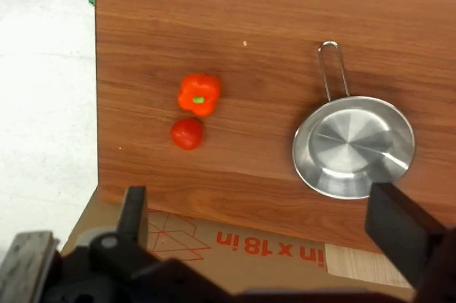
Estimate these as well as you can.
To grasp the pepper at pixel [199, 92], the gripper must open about 45 millimetres.
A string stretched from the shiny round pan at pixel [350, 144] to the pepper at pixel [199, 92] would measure 202 millimetres.
